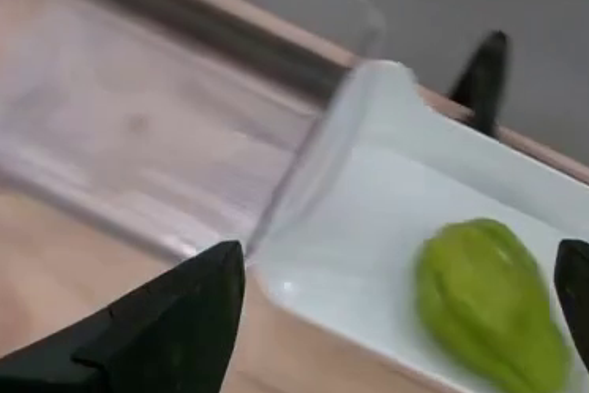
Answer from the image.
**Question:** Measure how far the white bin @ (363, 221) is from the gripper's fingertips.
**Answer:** I estimate 20.8 cm.

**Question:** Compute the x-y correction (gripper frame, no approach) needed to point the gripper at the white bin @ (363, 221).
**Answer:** Go 0.4 cm to the left and 8.1 cm down.

